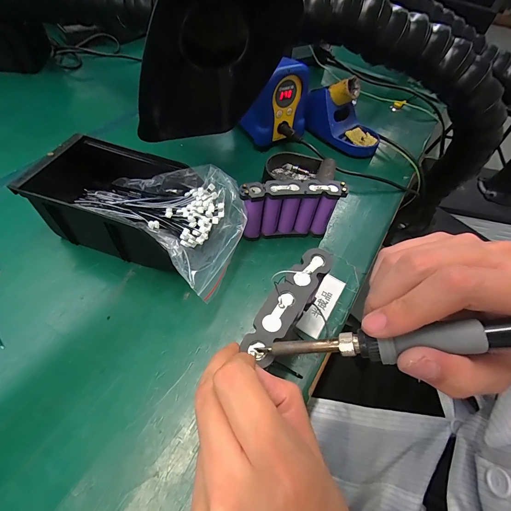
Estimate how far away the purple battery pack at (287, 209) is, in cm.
34.2
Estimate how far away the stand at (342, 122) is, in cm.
48.2
